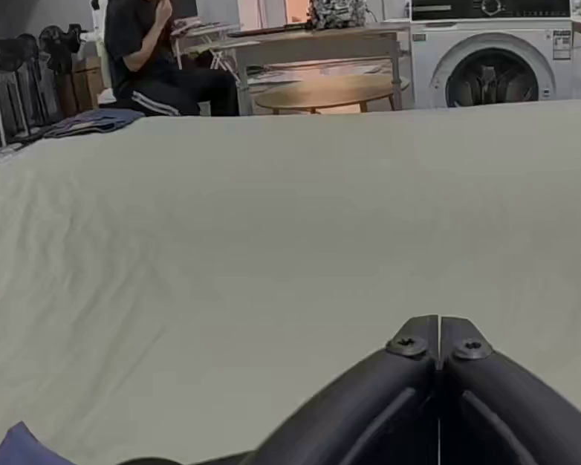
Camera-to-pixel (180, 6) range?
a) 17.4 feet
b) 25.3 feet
a
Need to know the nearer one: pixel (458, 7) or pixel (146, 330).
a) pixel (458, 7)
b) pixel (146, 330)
b
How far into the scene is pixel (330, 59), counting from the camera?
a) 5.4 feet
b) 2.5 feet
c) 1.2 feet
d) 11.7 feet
a
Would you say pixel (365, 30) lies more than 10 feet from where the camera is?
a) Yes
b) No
b
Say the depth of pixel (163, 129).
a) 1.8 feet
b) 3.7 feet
b
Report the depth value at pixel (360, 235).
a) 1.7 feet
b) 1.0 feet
a
